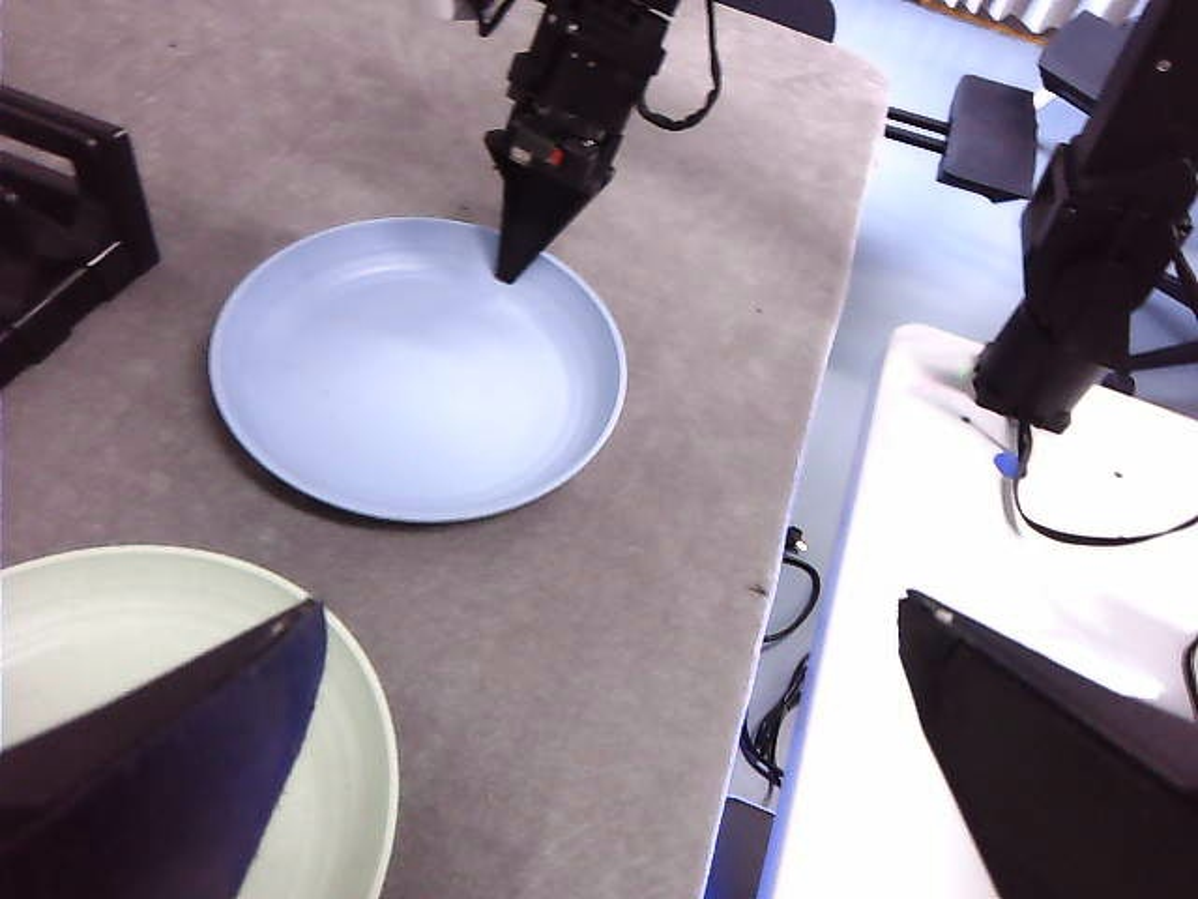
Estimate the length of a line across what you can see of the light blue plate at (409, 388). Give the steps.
Physical span ≈ 20.3 cm
Edges: (210, 369), (626, 369)
Span in the image = 626 - 210 = 416 px
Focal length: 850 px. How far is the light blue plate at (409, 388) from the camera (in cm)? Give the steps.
Depth = focal length · physical span / span in the image = 850 · 20.3 / 416 = 41.5 cm
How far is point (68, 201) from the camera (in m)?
0.421
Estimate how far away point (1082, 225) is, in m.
0.421
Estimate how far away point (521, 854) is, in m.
0.310
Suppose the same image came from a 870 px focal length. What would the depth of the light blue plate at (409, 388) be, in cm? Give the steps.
Depth = focal length · physical span / span in the image = 870 · 20.3 / 416 = 42.5 cm
